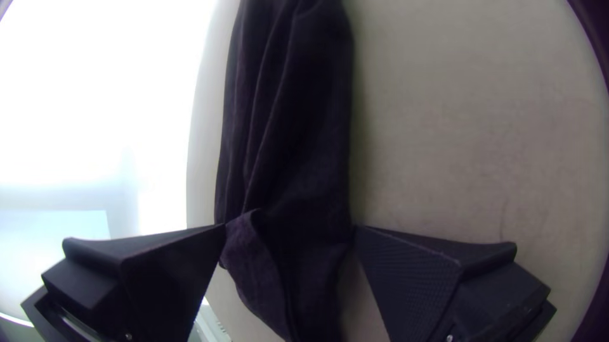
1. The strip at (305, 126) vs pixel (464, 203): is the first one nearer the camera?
no
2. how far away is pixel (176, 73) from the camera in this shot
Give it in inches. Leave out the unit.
18.5
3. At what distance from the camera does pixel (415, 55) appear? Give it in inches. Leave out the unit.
3.1
